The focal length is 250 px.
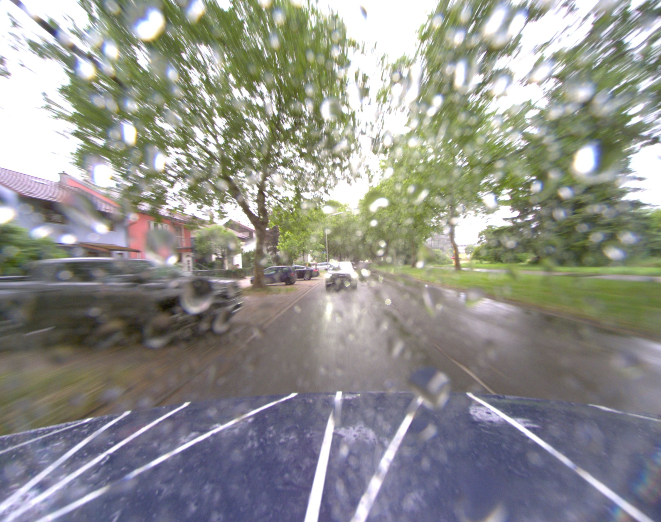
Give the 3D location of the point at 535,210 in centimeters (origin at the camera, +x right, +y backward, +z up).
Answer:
(2309, -2767, 562)

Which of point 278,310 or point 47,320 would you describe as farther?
point 278,310

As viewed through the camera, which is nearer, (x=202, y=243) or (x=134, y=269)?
(x=134, y=269)

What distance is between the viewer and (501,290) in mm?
10212

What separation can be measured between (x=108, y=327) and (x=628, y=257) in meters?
35.3

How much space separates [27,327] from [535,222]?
39.1 meters

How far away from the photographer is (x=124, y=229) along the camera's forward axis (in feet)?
69.6

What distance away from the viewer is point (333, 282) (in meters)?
14.1

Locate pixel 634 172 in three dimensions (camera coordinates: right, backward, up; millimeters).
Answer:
(26931, -21506, 7780)

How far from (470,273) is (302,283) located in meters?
13.2

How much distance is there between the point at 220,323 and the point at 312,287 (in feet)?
38.1

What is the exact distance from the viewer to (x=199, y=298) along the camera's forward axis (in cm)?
508

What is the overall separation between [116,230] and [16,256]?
35.8 ft

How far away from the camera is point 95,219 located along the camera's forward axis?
18.8 meters

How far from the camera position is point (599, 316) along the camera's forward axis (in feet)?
18.6

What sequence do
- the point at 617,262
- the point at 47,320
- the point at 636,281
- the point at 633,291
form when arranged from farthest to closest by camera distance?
the point at 617,262 → the point at 636,281 → the point at 633,291 → the point at 47,320

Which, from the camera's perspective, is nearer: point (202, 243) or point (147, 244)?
point (147, 244)

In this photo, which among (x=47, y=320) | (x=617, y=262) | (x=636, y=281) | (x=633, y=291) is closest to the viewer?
(x=47, y=320)

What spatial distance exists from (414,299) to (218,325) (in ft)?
24.5

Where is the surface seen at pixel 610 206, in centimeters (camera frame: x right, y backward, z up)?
(2634, -2287, 510)

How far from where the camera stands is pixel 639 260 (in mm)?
20279

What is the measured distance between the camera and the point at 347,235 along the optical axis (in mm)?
52746

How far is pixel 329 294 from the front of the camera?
13.6 m
